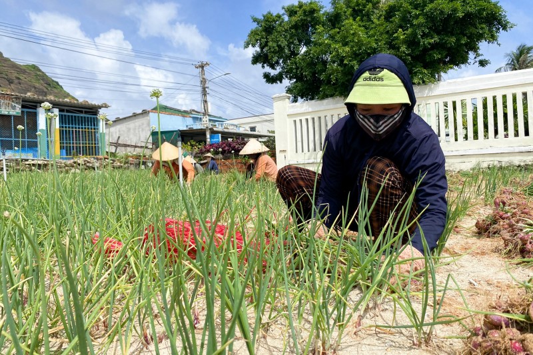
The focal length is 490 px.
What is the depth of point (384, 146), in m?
2.01
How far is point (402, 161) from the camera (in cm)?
198.4
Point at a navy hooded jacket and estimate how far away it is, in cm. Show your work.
Position in the image: (394, 148)
Edges: (350, 84), (432, 248)
Size in the image = √((432 − 350)² + (248 − 84)²) = 183 px
Real size ≈ 73.4 cm
Distance from the camera = focal length × real size ÷ size in the image = 490 × 73.4 ÷ 183 = 196.5 cm
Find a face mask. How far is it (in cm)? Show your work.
Position in the image: (379, 123)
Edges: (359, 124), (401, 122)
Size in the image = √((401 − 359)² + (124 − 122)²) = 42 px
Real size ≈ 16.4 cm
Distance from the camera = focal length × real size ÷ size in the image = 490 × 16.4 ÷ 42 = 191.3 cm
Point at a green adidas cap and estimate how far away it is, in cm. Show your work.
Position in the image: (378, 88)
Edges: (352, 89), (404, 88)
Size in the image = √((404 − 352)² + (89 − 88)²) = 52 px
Real size ≈ 19.7 cm
Distance from the camera = focal length × real size ÷ size in the image = 490 × 19.7 ÷ 52 = 185.6 cm
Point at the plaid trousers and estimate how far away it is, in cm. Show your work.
Position in the image: (369, 176)
Edges: (277, 186), (409, 194)
Size in the image = √((409 − 277)² + (194 − 186)²) = 132 px
Real size ≈ 52.4 cm
Distance from the camera = focal length × real size ÷ size in the image = 490 × 52.4 ÷ 132 = 194.5 cm
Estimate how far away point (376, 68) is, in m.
1.89
